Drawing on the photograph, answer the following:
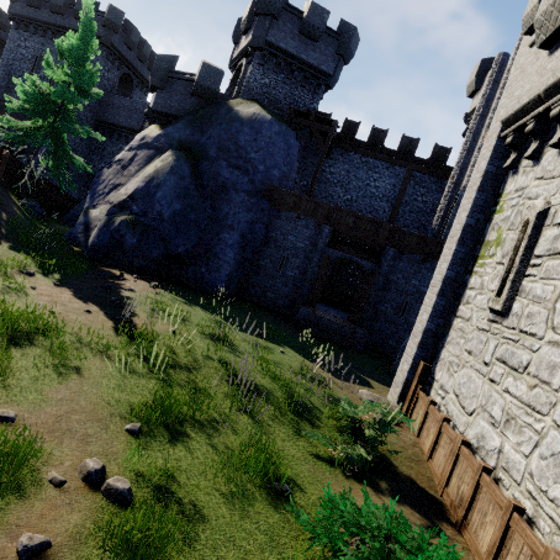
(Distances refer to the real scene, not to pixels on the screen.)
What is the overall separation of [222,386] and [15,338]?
423 centimetres

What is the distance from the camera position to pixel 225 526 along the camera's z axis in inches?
196

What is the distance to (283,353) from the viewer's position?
1265 centimetres

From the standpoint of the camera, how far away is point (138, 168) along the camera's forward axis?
62.2ft

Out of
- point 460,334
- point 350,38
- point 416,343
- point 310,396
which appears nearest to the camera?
point 310,396

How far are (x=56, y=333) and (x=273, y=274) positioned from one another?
12606 mm

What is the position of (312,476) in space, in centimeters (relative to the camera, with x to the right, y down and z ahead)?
(48, 314, 688)

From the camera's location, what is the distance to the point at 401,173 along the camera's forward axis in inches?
1010

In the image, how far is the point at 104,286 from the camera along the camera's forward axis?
1256cm

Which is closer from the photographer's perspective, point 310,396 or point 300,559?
point 300,559

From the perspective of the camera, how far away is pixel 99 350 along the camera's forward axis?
26.3 feet

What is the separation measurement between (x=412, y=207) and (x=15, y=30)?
124ft

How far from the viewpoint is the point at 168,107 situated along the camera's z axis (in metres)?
22.0

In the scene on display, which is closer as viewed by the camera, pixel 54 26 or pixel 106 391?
pixel 106 391

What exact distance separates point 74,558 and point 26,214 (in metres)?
17.3

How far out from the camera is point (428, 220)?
1012 inches

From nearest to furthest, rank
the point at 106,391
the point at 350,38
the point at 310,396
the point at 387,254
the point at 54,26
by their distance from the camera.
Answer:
the point at 106,391
the point at 310,396
the point at 387,254
the point at 350,38
the point at 54,26

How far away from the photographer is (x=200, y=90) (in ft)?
68.7

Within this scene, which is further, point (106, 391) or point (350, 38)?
point (350, 38)

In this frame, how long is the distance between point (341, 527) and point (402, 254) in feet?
49.9

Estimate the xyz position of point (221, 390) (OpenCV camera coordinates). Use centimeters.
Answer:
(-129, 230, 857)

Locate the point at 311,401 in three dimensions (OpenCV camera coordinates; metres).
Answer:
(0.66, 2.75, 9.63)

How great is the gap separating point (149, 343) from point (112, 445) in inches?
162
